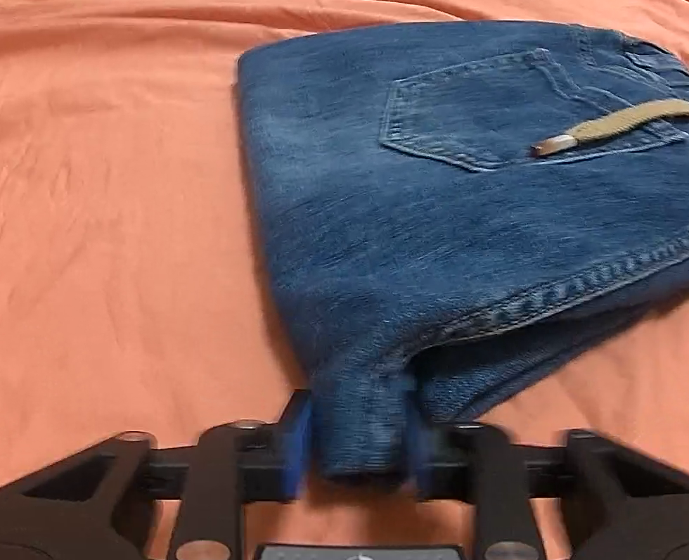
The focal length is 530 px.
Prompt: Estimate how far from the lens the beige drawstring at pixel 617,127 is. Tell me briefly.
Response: 223 millimetres or so.

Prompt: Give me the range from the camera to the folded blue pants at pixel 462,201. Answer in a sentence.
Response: The camera is 192 millimetres from the folded blue pants at pixel 462,201.

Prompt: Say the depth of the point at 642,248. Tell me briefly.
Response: 173 millimetres or so.

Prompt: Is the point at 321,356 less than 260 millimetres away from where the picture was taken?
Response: yes

